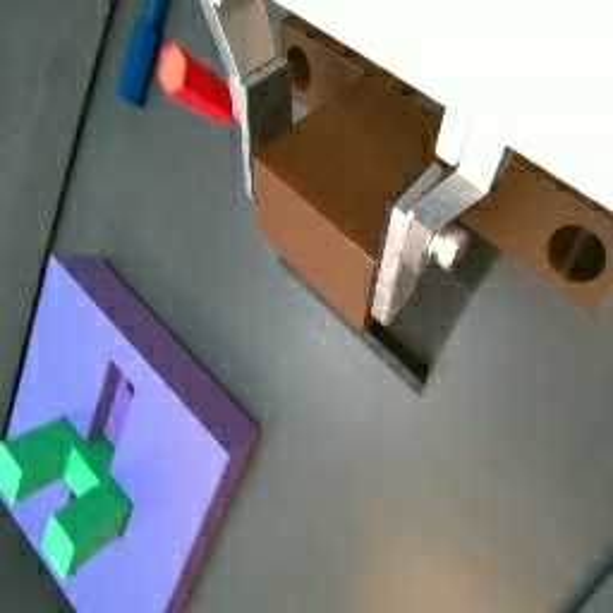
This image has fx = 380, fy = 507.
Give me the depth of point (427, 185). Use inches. 4.5
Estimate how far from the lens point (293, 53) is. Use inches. 9.0
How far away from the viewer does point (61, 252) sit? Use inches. 16.9
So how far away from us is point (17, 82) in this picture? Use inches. 14.3
